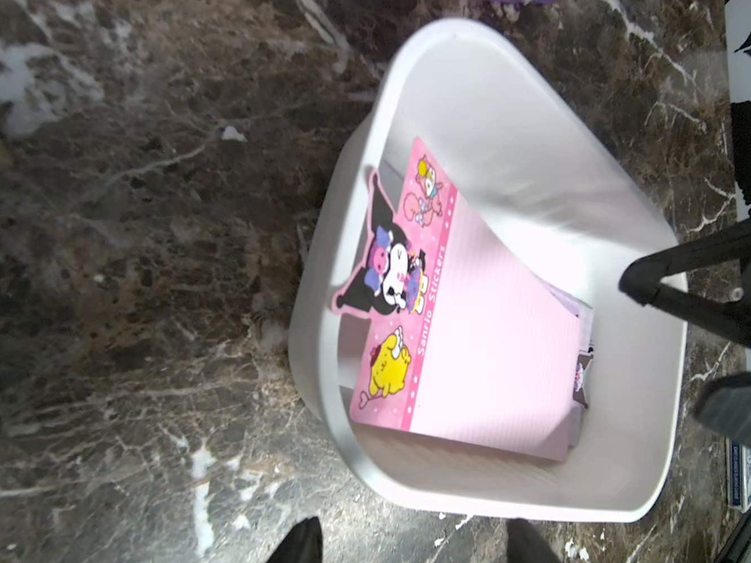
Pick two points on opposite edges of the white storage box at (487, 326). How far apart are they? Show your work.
Actual size: about 16.8 cm
Edges: (468, 513), (517, 51)
Size in pixels = sqrt((517 - 468)^2 + (513 - 51)^2) = 465 px
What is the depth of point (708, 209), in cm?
46.0
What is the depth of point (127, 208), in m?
0.133
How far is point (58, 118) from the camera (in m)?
0.122
